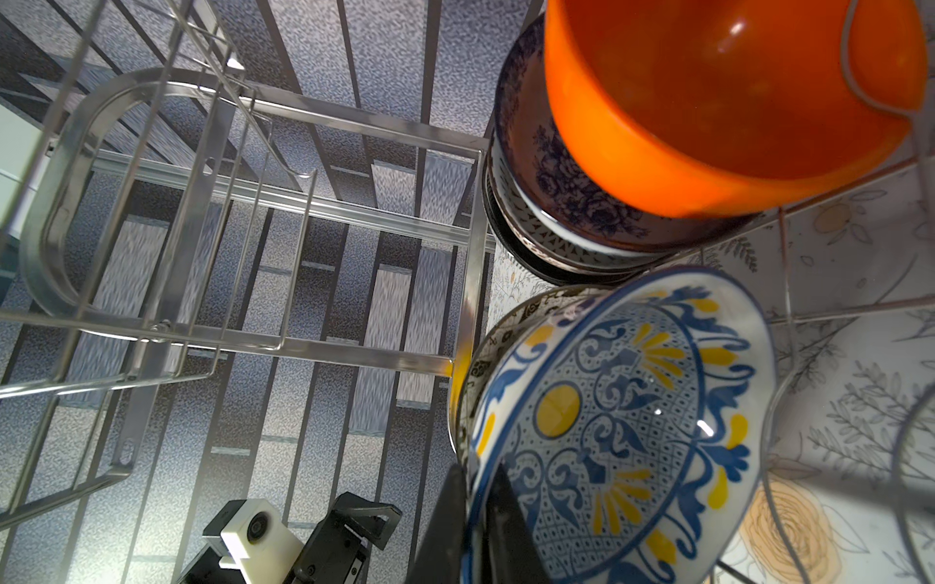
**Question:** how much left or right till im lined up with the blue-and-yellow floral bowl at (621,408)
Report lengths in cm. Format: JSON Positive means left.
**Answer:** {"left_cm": -6.5}

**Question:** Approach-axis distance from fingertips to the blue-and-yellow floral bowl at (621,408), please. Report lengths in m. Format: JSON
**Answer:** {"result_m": 0.046}

